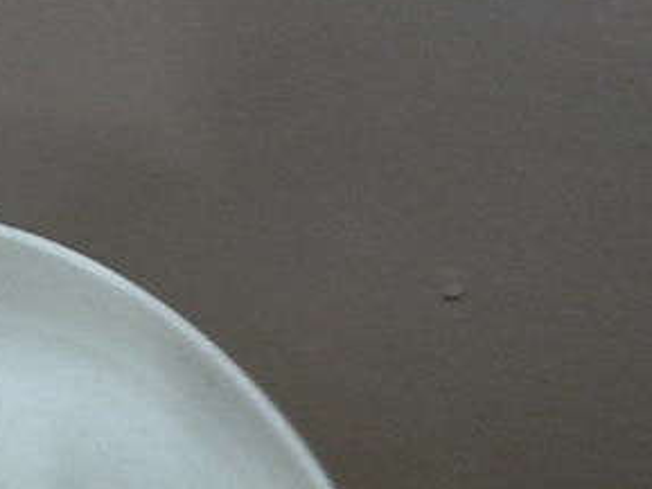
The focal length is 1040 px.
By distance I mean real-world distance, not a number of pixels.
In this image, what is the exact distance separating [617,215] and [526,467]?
2.08 inches

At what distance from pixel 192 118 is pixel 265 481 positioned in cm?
8.9

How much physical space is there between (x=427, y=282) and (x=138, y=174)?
0.230 feet

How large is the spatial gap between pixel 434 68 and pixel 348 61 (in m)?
0.019

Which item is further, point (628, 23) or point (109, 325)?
point (628, 23)

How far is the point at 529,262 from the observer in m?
0.208

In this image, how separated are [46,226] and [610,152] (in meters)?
0.126

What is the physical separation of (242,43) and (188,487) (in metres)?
0.099

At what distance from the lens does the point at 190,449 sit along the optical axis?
0.183 m

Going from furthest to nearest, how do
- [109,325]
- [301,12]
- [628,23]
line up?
[301,12]
[628,23]
[109,325]

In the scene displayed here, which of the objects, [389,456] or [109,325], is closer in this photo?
[109,325]

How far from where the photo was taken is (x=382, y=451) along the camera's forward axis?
0.696 feet

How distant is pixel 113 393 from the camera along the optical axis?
0.187m

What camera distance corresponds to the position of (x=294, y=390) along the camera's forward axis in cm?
21.9

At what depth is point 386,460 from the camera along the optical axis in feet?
0.694

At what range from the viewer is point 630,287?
202mm

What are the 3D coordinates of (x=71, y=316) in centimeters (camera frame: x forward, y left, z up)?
(18.7, 4.5, -1.3)

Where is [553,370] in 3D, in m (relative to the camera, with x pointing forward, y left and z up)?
(0.204, -0.045, -0.025)

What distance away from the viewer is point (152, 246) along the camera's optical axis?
0.760 ft

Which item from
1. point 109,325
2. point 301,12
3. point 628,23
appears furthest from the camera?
point 301,12

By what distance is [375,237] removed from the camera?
0.714 feet

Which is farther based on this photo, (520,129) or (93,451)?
(520,129)

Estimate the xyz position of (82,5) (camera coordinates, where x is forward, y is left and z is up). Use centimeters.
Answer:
(24.2, 5.6, 5.5)
